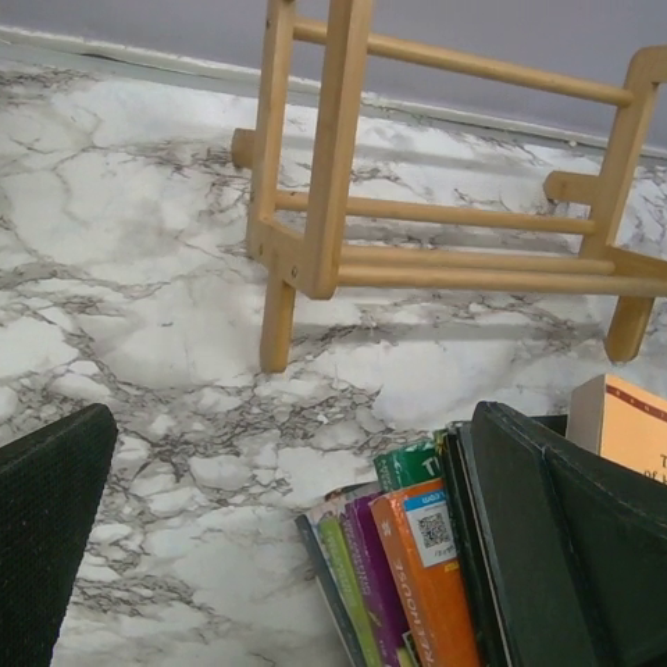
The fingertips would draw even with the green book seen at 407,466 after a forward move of fifty-six millimetres.
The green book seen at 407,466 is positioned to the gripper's right.
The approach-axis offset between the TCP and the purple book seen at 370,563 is twenty-one millimetres.
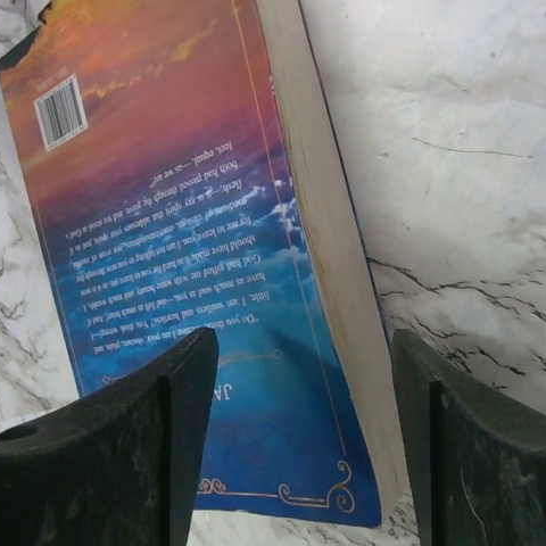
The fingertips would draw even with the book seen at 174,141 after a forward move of sixty-seven millimetres.
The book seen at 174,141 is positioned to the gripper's left.
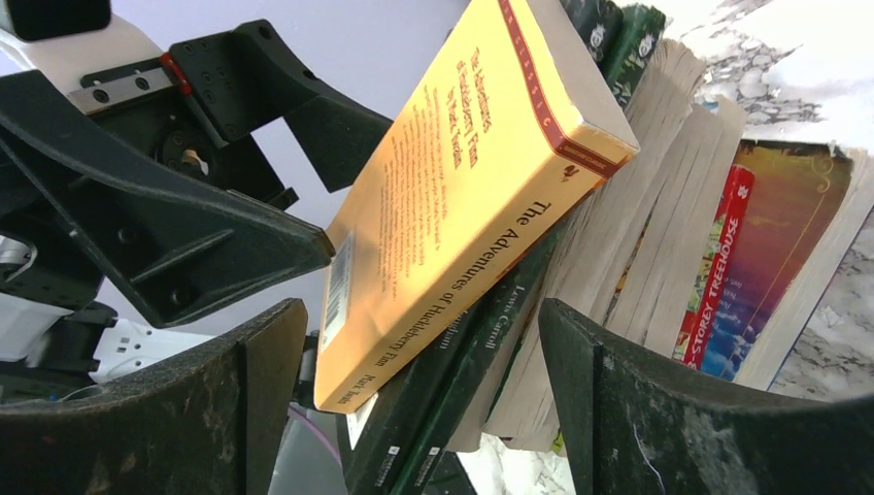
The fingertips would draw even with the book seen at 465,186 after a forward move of eighteen millimetres.
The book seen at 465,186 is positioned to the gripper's right.
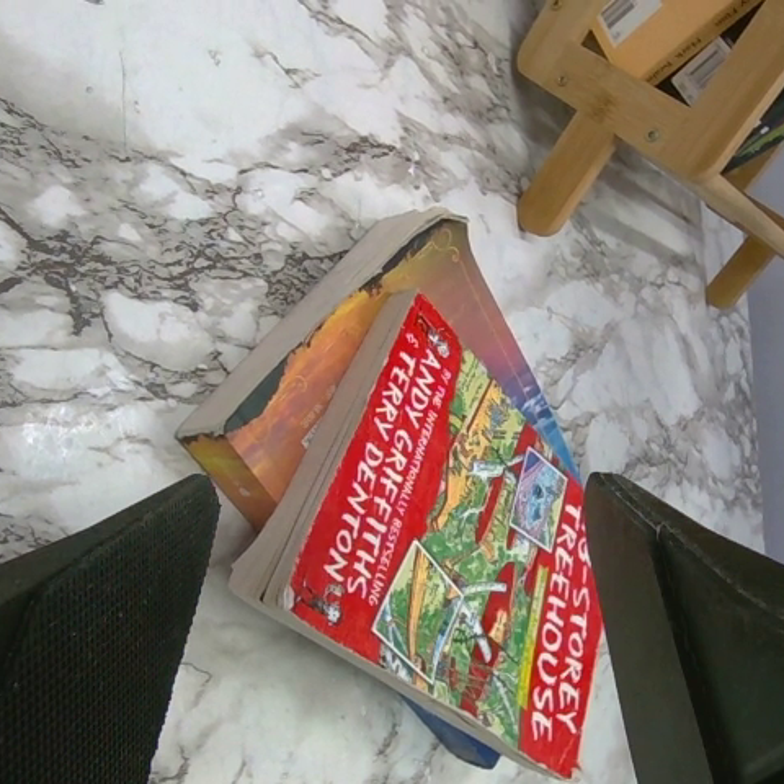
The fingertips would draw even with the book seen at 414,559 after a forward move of forty millimetres.
